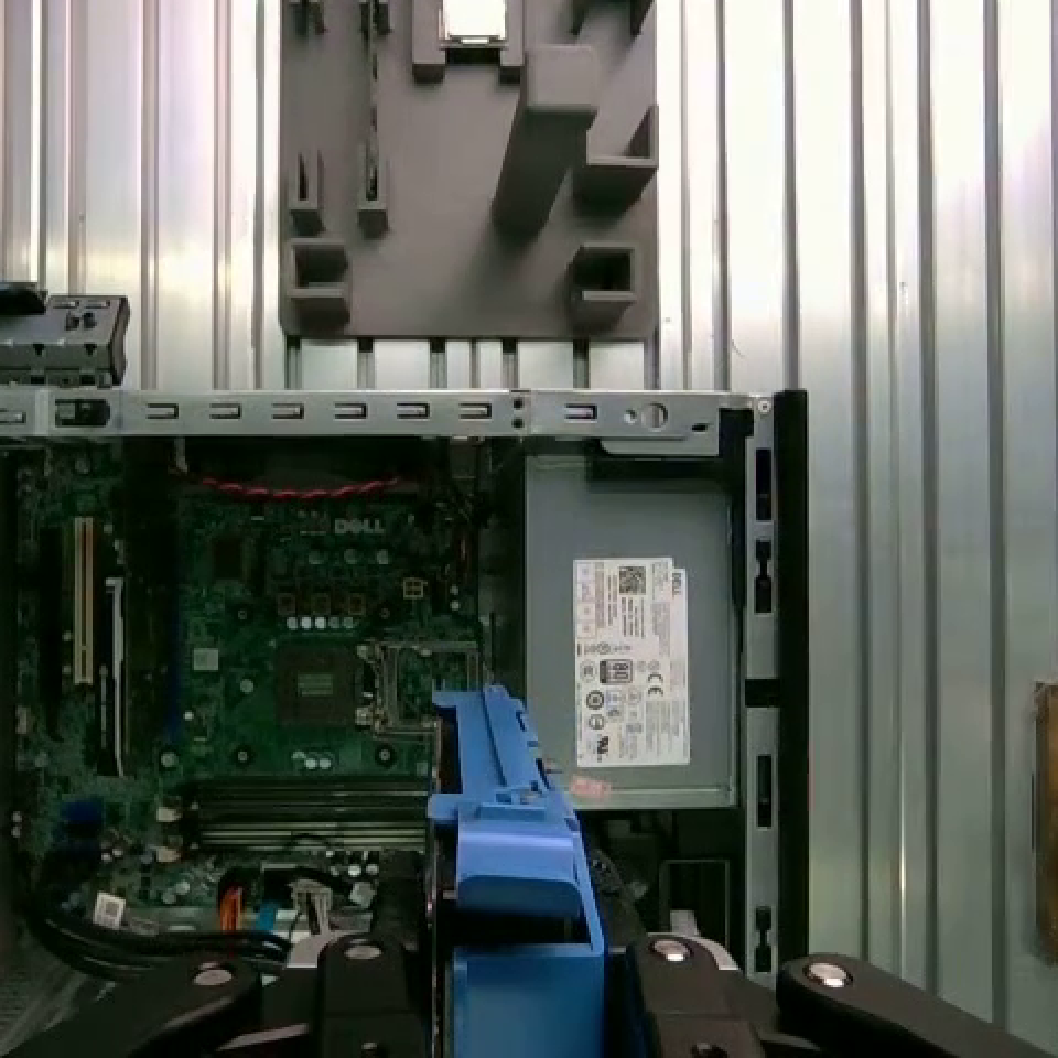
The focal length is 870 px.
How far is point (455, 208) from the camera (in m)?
0.474
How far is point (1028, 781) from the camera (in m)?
0.490
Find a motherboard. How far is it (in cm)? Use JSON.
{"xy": [241, 644], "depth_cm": 46.0}
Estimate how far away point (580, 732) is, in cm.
32.4
